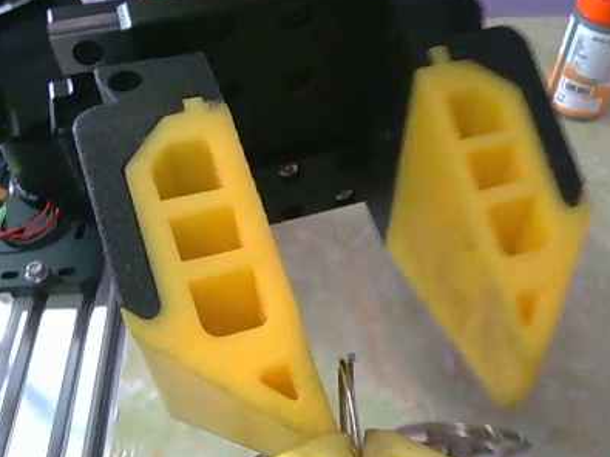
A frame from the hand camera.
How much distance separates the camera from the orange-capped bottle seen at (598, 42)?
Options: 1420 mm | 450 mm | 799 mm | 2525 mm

450 mm

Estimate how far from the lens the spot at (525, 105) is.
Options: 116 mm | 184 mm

116 mm

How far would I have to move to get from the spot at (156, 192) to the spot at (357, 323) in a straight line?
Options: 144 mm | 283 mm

283 mm

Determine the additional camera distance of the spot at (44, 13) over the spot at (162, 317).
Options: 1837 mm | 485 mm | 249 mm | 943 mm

249 mm

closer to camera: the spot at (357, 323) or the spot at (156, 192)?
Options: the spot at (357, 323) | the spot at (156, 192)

the spot at (156, 192)

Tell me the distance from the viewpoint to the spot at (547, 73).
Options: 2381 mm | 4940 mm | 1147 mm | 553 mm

553 mm

